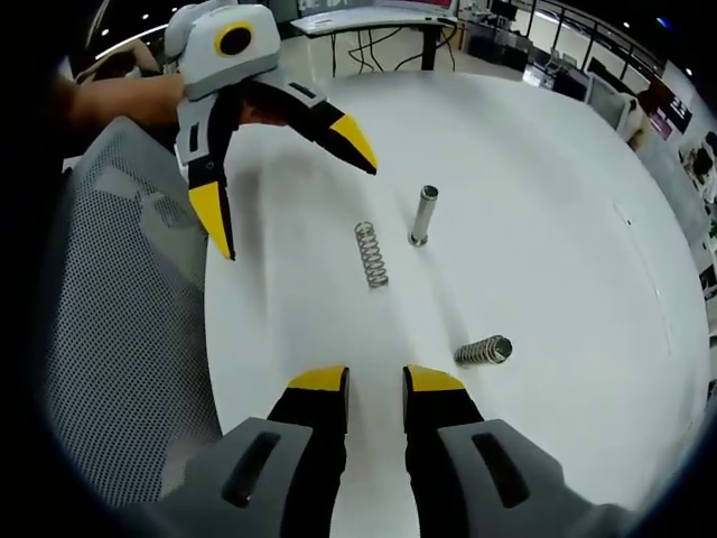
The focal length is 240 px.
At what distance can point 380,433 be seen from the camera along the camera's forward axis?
13.0 centimetres

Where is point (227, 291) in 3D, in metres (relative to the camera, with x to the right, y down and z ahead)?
(-0.120, 0.024, 0.180)

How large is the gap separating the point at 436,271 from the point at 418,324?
45 millimetres

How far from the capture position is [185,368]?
6.01 inches

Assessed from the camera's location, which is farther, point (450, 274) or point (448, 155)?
point (448, 155)

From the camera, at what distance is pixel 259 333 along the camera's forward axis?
0.16 m

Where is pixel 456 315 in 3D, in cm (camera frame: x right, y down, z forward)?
(6.6, 3.8, 16.5)

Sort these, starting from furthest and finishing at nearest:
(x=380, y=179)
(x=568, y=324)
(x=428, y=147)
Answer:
(x=428, y=147), (x=380, y=179), (x=568, y=324)

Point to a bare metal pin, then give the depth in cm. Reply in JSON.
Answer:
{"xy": [424, 213], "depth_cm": 15.6}

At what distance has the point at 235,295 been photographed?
0.18 metres

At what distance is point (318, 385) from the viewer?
9.0 cm

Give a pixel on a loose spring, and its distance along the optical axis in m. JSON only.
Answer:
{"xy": [370, 253], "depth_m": 0.188}

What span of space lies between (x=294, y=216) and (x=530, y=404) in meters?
0.26

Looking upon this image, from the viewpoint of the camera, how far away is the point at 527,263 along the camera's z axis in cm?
18.1

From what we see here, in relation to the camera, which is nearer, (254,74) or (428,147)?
(254,74)

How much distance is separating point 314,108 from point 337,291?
0.457ft

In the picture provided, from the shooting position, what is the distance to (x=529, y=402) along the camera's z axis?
12.9 centimetres

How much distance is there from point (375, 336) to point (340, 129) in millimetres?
148

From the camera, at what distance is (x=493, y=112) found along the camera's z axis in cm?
31.0
